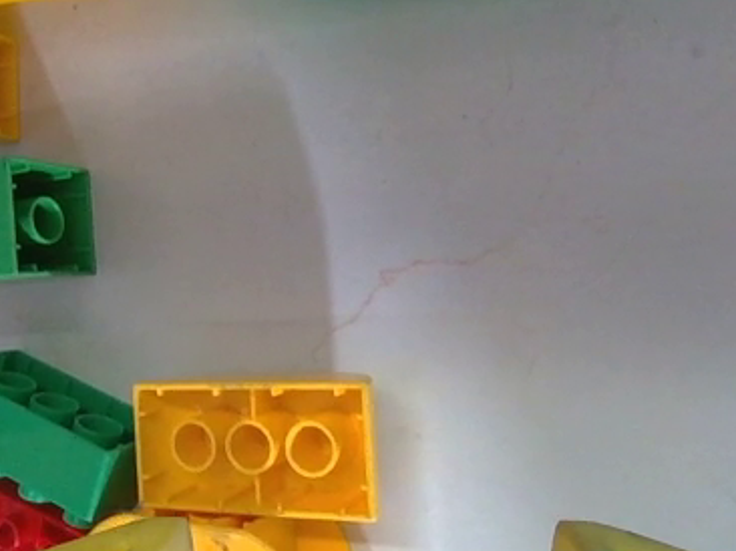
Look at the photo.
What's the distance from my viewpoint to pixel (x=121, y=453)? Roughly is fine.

Looks like 20 centimeters.

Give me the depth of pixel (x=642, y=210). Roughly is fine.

Roughly 18 centimeters.

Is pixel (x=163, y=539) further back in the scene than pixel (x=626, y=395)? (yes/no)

no

